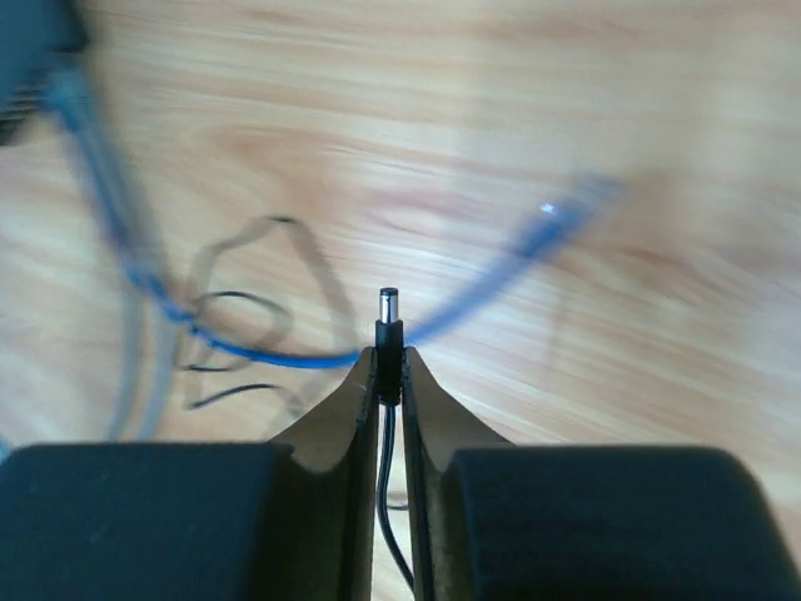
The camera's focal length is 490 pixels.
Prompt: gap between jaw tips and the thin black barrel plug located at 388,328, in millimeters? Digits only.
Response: 23

